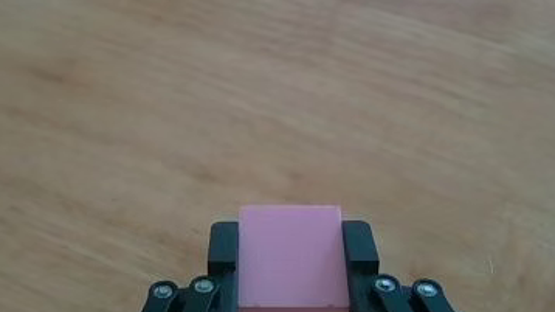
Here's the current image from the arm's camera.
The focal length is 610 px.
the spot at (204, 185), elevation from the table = 0.0 cm
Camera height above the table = 19.0 cm
